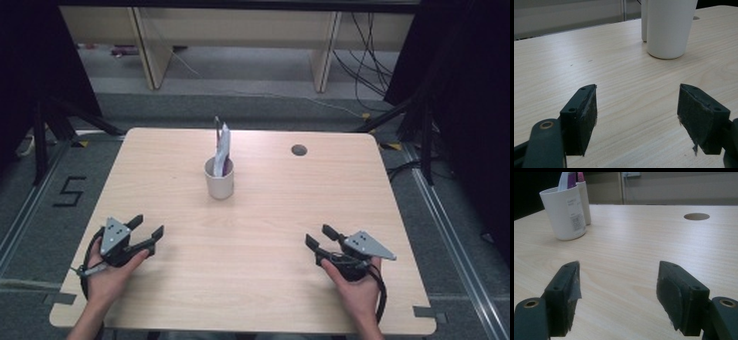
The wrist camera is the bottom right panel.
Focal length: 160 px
Query: distance camera the cup @ column 566, row 212
Result: 31.0 cm
Query: the cup @ column 566, row 212 broader than 16 cm
Result: No
